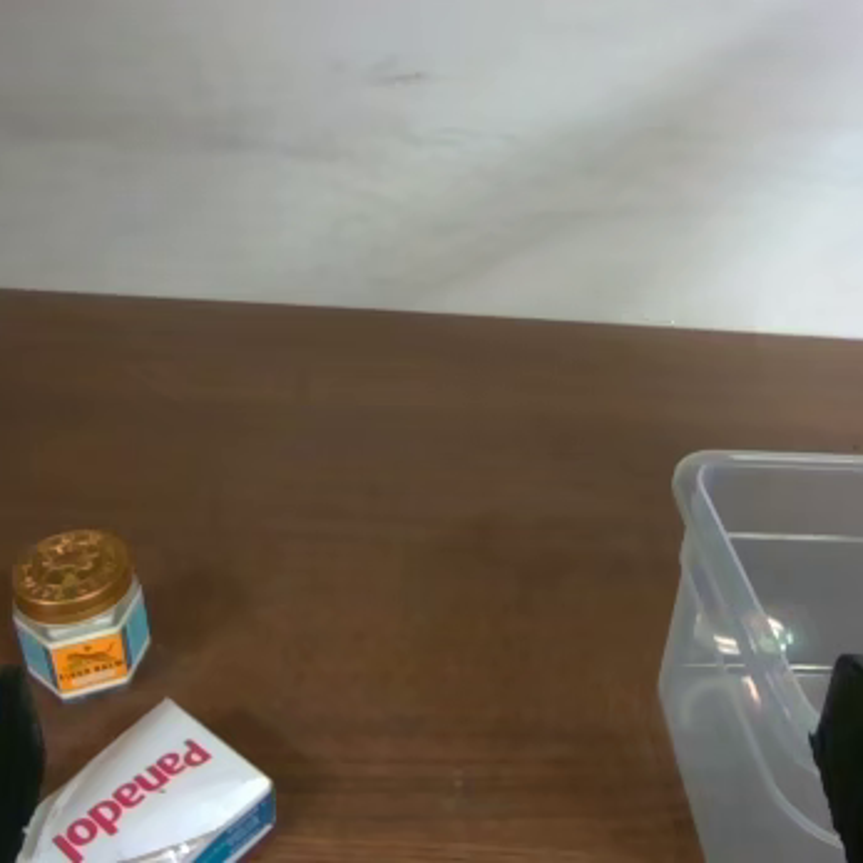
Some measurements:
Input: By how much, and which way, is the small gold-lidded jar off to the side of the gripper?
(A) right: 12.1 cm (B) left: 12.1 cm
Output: B
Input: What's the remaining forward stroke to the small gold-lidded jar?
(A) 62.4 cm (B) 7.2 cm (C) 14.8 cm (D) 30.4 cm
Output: C
